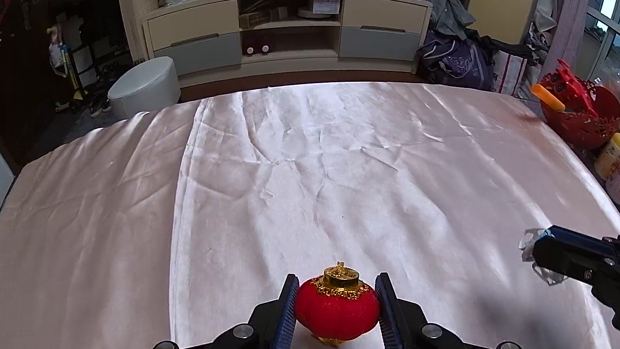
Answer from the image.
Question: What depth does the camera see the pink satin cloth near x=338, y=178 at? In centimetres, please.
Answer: About 25.2 centimetres

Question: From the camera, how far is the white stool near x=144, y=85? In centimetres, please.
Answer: About 71.8 centimetres

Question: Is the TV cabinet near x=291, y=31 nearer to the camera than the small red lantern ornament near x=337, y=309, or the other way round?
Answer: The small red lantern ornament

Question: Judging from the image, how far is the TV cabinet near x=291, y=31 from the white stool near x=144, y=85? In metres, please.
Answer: About 0.880 metres

